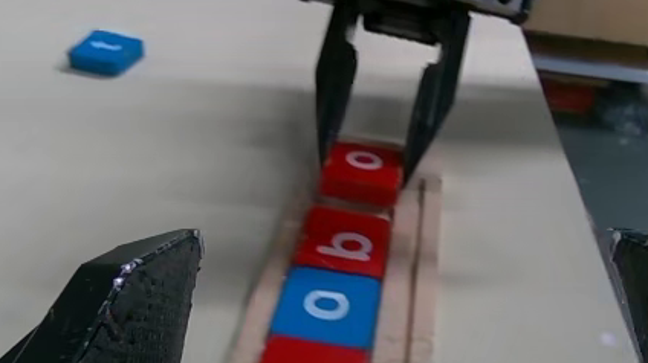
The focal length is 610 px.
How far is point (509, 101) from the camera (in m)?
0.343
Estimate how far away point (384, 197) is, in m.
0.234
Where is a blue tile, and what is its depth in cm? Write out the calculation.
Location: (327, 305)
Edge pixels: (280, 299), (376, 315)
Size in pixels = √((376 - 280)² + (315 - 299)²) = 97 px
Real size ≈ 3.1 cm
Distance = focal length · real size / size in pixels = 610 · 3.1 / 97 = 19.5 cm
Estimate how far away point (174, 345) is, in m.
0.087
